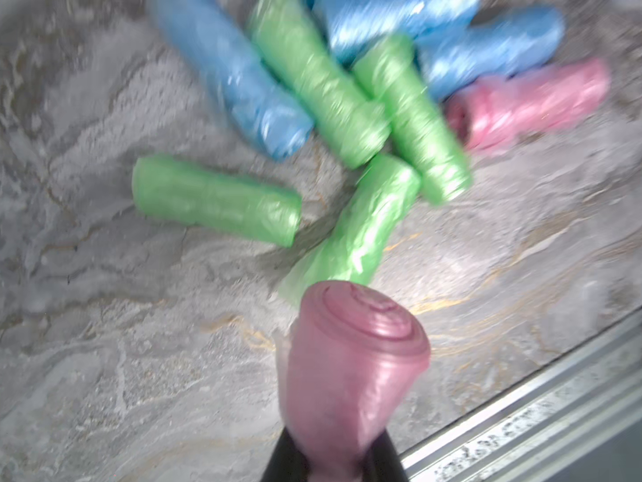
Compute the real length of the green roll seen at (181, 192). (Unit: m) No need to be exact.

Roughly 0.10 m.

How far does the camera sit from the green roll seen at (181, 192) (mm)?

Its depth is about 180 mm.

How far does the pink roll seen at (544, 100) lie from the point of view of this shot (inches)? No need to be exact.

Approximately 8 in.

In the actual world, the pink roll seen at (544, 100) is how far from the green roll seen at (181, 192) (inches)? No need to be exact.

roughly 10 in

